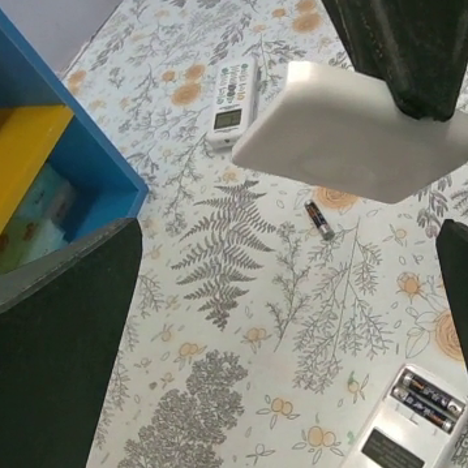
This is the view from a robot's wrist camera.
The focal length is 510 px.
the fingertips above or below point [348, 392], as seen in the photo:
above
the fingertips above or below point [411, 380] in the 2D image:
above
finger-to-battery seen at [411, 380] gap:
0.249 m
